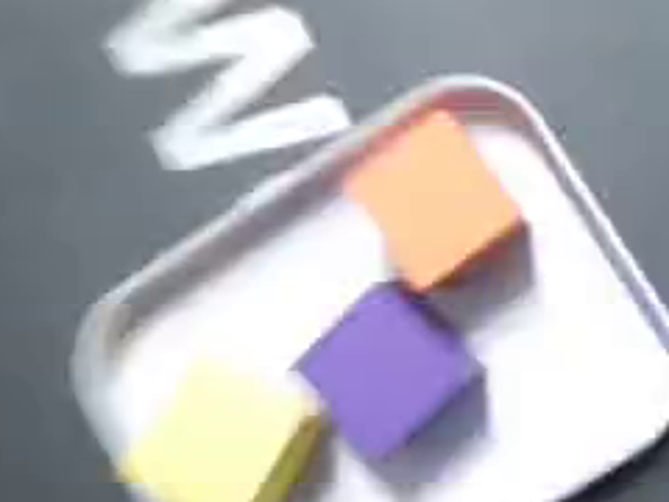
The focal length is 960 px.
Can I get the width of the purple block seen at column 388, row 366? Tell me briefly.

Around 2.7 cm across.

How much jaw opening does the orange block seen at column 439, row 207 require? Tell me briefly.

roughly 2.3 cm

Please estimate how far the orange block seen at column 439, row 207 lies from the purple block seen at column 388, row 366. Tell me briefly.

Roughly 3.1 cm in a straight line.

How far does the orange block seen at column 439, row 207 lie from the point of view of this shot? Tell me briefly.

Maybe 18.1 cm.

